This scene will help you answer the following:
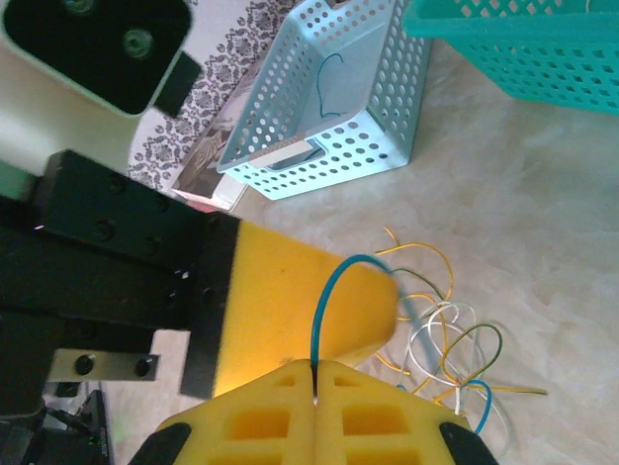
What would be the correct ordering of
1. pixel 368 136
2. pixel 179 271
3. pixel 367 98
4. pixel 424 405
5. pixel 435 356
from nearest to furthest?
1. pixel 424 405
2. pixel 179 271
3. pixel 435 356
4. pixel 367 98
5. pixel 368 136

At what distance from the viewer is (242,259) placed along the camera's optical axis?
0.128m

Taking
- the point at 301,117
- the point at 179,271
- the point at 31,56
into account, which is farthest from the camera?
the point at 301,117

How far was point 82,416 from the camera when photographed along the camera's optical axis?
0.501 metres

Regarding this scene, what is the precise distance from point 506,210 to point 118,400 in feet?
1.647

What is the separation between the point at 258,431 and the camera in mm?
72

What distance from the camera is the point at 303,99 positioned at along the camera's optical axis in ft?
1.801

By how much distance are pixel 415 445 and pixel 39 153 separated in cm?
11.7

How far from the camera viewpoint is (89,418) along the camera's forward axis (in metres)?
0.487

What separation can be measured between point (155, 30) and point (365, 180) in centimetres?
29.2

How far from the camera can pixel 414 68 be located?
38.0 cm

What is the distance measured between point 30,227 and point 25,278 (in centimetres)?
1.4

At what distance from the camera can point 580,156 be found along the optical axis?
0.252 meters

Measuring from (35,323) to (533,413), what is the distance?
22.4 centimetres

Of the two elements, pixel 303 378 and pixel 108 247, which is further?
pixel 108 247

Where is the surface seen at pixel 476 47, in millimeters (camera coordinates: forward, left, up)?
(260, -112, 124)

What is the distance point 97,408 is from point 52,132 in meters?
0.506

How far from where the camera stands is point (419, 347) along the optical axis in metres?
0.260

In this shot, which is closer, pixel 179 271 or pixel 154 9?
pixel 154 9

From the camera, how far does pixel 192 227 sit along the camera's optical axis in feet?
0.456

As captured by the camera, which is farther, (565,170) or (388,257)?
(388,257)

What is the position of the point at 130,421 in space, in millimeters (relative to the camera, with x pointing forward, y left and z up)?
(450, 210, -222)

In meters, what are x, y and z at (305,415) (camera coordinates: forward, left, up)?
(0.066, 0.001, -0.031)
